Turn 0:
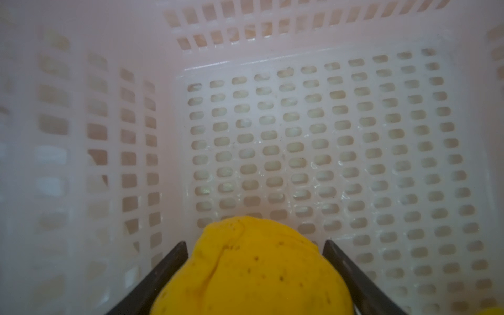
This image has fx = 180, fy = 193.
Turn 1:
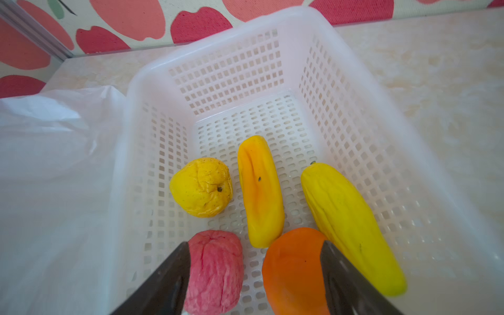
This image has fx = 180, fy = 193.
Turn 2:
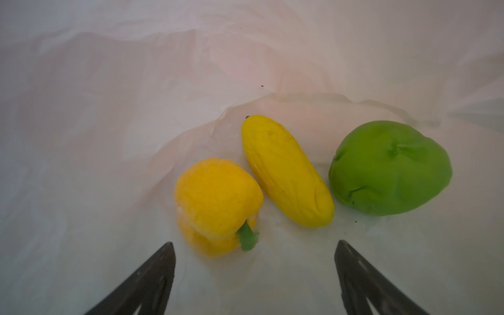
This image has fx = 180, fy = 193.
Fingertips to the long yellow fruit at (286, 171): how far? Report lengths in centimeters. 7.2 centimeters, roughly.
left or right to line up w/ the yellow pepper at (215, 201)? Easy: left.
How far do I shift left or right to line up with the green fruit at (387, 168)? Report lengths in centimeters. About 9.7 centimeters to the right.
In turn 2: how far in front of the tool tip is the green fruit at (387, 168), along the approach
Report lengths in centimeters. Estimated 4.5 centimeters.
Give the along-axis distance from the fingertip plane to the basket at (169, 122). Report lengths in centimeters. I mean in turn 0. 5.0 centimeters forward.
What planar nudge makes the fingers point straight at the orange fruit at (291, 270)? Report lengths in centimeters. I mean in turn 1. The move is 3.1 centimeters to the right and 5.4 centimeters down.
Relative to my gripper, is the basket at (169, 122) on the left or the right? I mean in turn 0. The basket at (169, 122)? left.
